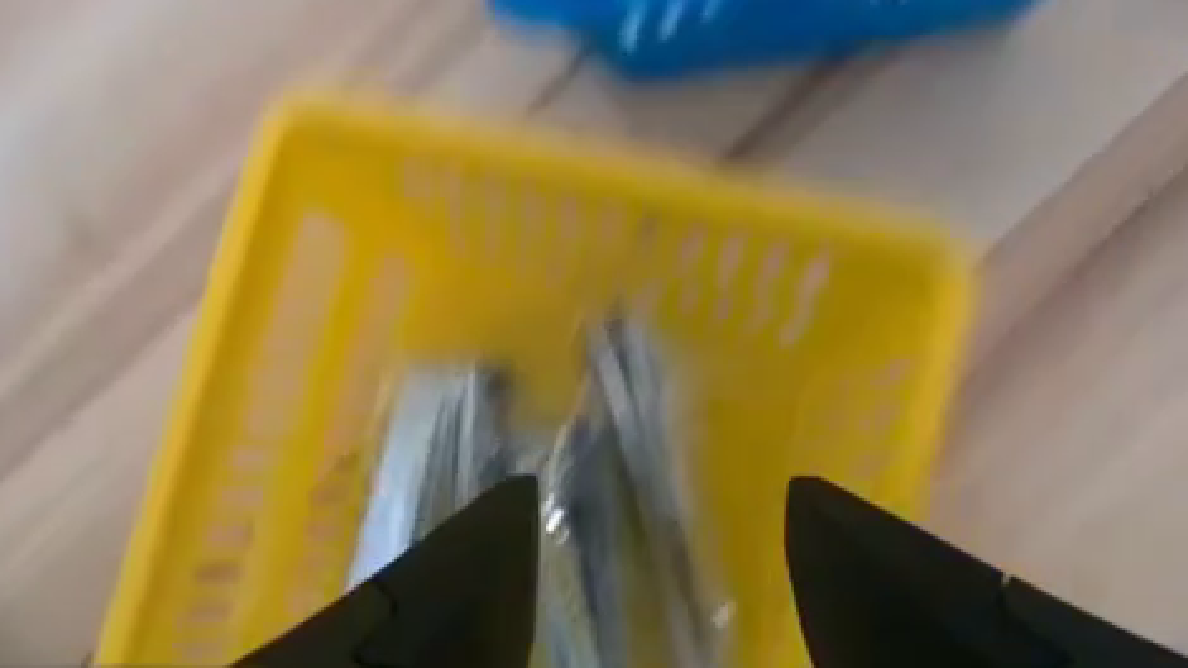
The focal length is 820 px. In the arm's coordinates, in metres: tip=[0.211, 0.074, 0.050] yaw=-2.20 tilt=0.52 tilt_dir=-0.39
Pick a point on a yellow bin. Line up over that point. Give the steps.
Yellow bin: pixel (286, 345)
Spot straight below the gripper: (679, 516)
Gap right in the image ≈ -0.070 m
Gap up in the image ≈ 0.031 m
Image right, in the arm's axes = (cos(yaw), sin(yaw)) = (cos(-2.20), sin(-2.20)) = (-0.589, -0.808)
Image up, in the arm's axes = (-sin(yaw), cos(yaw)) = (0.808, -0.589)
Move = gap right × image right + gap up × image up = -0.070 × (-0.589, -0.808) + 0.031 × (0.808, -0.589) = (0.066, 0.038) m
Target = tip + move = (0.211, 0.074) + (0.066, 0.038) = (0.277, 0.112) m
Length of the move = √(0.066² + 0.038²) = 0.076 m
Lined up already (within 0.02 m)? 0.076 ≥ 0.02, so no
